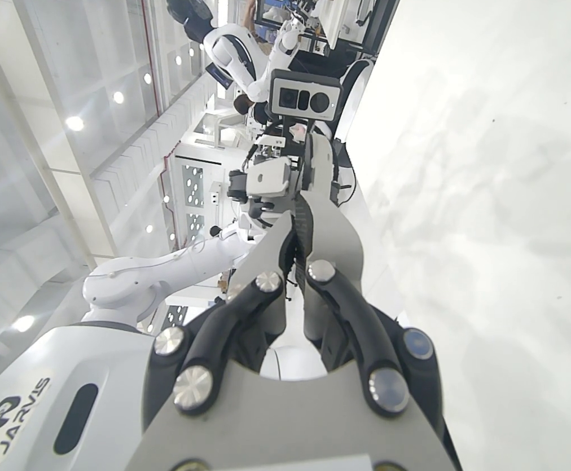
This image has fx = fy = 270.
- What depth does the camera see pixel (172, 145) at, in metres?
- Around 5.54 m
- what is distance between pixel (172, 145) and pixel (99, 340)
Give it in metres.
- Around 5.94 m
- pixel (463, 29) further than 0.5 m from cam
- No
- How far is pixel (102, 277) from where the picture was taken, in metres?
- Around 0.53 m
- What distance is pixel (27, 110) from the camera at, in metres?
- Around 3.17 m
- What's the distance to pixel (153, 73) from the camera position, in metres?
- Around 4.88 m
